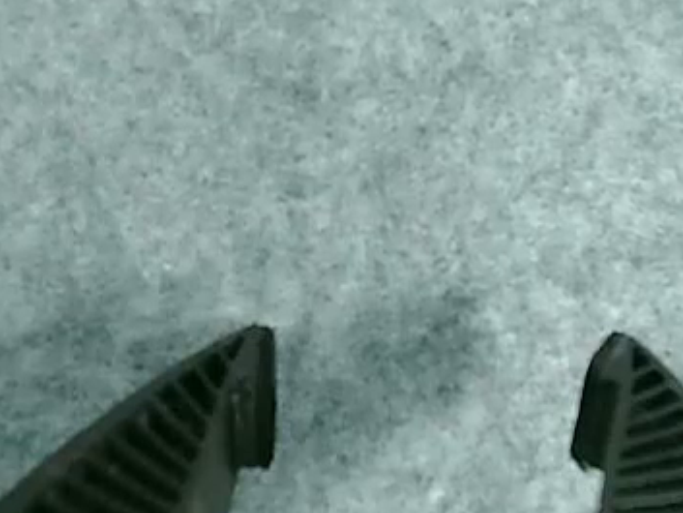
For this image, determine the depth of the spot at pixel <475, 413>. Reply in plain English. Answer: 144 mm from the camera.
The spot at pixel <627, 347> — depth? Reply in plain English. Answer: That's 114 mm.
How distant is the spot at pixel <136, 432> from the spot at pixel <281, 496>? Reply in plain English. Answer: Roughly 42 mm.
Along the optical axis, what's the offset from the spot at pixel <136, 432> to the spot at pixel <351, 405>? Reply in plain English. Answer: 40 mm behind.
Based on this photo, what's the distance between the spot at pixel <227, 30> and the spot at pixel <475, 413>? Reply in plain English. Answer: Best guess: 76 mm.
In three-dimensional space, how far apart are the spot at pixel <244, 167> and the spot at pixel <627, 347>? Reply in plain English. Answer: It comes to 66 mm.
